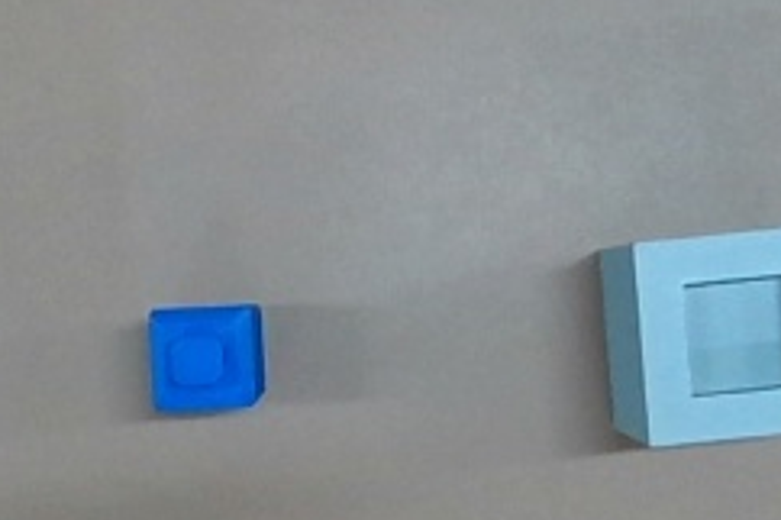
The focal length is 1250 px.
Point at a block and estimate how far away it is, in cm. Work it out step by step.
Position in the image: (721, 324)
Edges: (718, 238), (737, 437)
Apparent span = √((737 − 718)² + (437 − 238)²) = 200 px
Physical span ≈ 8.8 cm
Distance from the camera = focal length × physical span / apparent span = 1250 × 8.8 / 200 = 55.0 cm
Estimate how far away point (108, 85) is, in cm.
61.8
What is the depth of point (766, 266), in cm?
54.6
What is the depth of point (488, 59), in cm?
61.7
